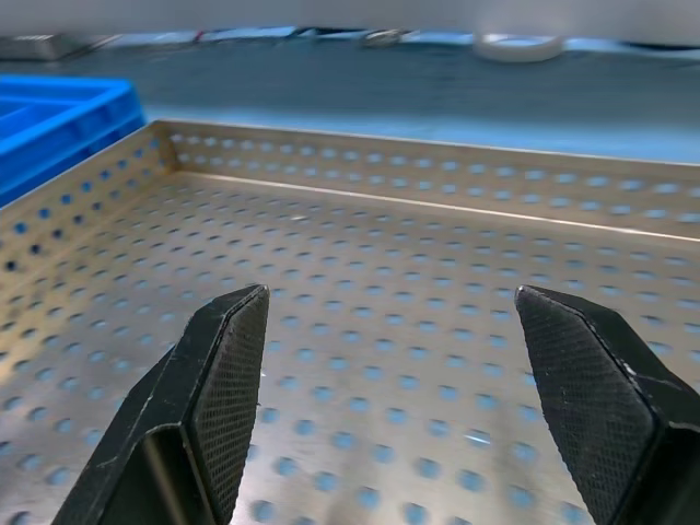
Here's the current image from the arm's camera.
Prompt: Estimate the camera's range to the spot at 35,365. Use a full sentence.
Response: In this image, the depth of the spot at 35,365 is roughly 7.7 inches.

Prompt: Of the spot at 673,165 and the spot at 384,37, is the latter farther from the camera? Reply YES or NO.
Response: YES

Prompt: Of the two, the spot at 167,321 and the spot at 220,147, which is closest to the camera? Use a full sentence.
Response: In the depth comparison of the spot at 167,321 and the spot at 220,147, the closer one is the spot at 167,321.

